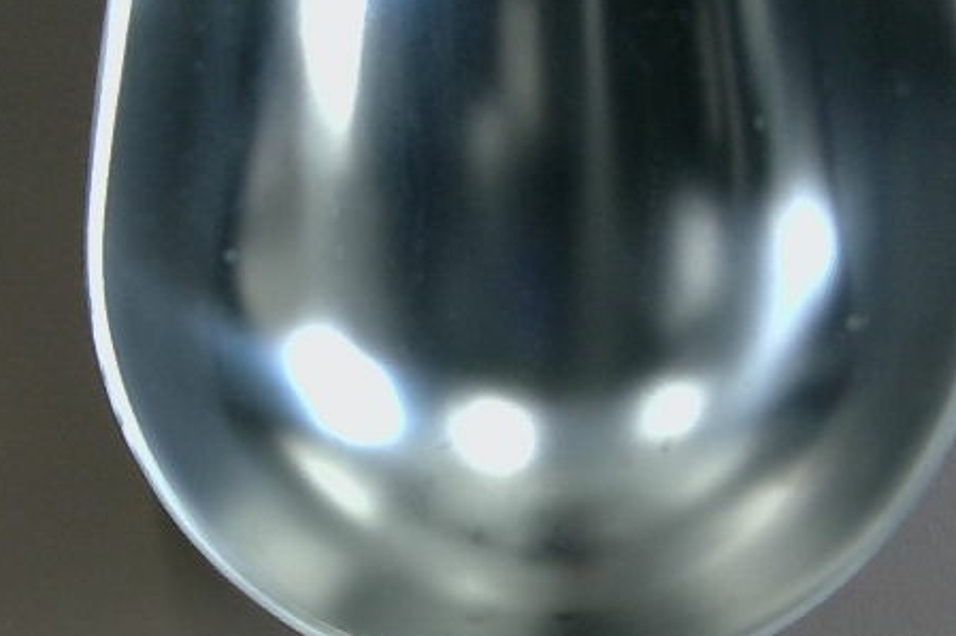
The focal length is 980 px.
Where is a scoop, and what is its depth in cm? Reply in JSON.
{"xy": [544, 294], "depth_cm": 11.7}
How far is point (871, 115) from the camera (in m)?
0.11
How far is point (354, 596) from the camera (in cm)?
10.6
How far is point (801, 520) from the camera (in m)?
0.10
